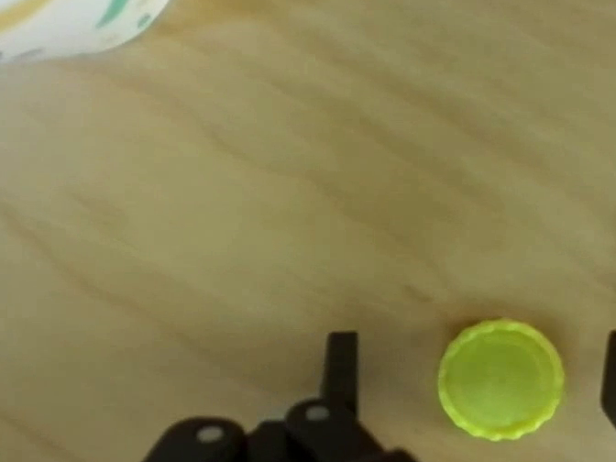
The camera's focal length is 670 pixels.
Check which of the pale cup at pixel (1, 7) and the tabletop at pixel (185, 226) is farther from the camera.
The tabletop

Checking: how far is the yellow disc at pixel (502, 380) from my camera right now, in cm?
Approx. 17.2 cm

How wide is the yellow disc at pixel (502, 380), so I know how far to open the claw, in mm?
Approx. 32 mm

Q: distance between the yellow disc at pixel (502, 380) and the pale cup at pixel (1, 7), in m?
Approx. 0.133 m

